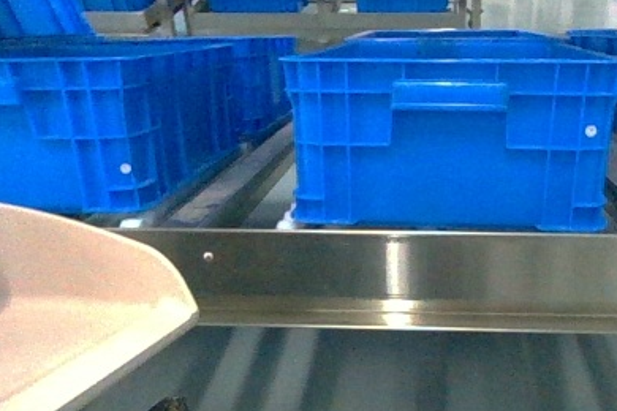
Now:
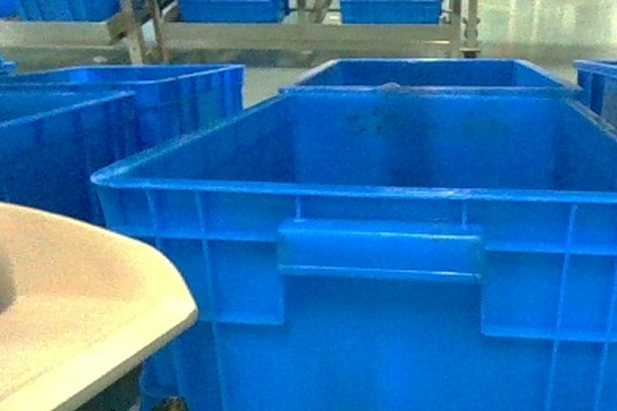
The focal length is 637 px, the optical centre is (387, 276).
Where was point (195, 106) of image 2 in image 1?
[259, 67]
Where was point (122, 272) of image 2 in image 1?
moved
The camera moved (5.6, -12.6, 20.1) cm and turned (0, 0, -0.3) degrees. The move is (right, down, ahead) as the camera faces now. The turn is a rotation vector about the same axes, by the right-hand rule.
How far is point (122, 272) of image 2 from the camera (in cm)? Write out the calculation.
Same point in image 1: it moved, so can't triangulate
Estimated depth ≈ 32.1 cm
